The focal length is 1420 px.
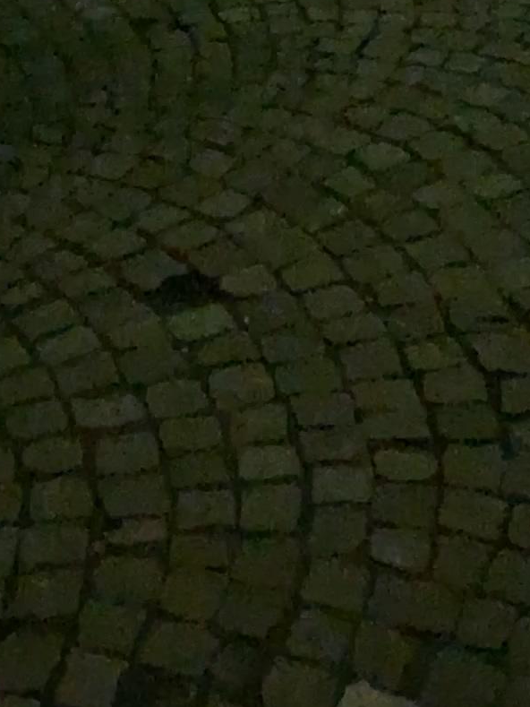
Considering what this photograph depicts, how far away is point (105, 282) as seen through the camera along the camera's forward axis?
251 cm

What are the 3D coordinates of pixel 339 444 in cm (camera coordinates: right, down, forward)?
(11, 13, 212)

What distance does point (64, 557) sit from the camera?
77.1 inches

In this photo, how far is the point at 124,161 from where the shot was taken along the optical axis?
2872 millimetres

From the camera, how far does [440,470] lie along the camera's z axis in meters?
2.06

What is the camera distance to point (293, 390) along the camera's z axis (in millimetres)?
2229

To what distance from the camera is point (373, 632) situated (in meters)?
1.83

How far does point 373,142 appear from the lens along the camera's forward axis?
113 inches

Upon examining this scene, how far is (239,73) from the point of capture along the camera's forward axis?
3180mm

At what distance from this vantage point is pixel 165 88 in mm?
3138
